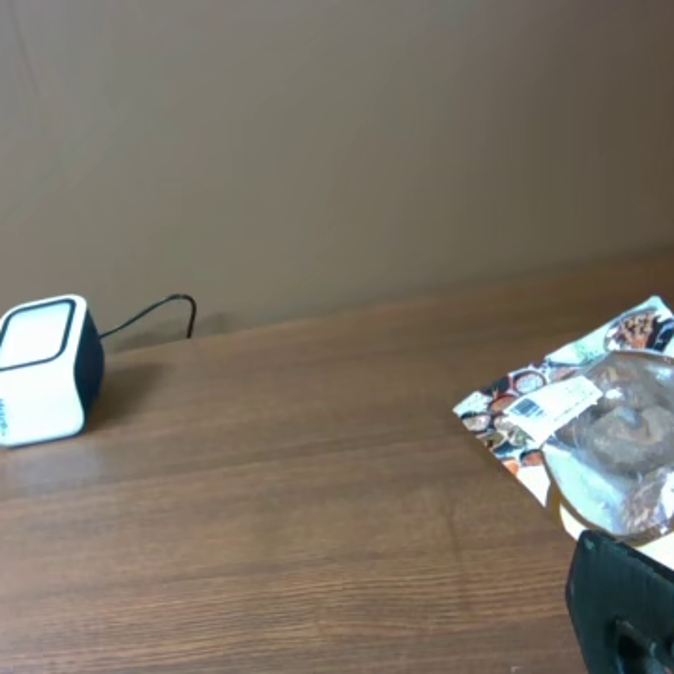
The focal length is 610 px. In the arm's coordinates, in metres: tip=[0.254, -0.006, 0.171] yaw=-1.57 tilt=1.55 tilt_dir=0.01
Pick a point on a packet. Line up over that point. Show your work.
Packet: at (658, 450)
Going straight down, the gripper lands: below the picture
Error right in the picture ≈ 0.170 m
Error up in the picture ≈ 0.191 m
Picture right, in the arm's axes = (cos(yaw), sin(yaw)) = (cos(-1.57), sin(-1.57)) = (0.001, -1.000)
Picture up, in the arm's axes = (-sin(yaw), cos(yaw)) = (1.000, 0.001)
Move = error right · picture right + error up · picture up = 0.170 · (0.001, -1.000) + 0.191 · (1.000, 0.001) = (0.191, -0.170) m
Target = tip + move = (0.254, -0.006) + (0.191, -0.170) = (0.445, -0.176) m
Distance to move = √(0.191² + (-0.170)²) = 0.256 m
Lined up before moving (within 0.02 m)? 0.256 ≥ 0.02, so no
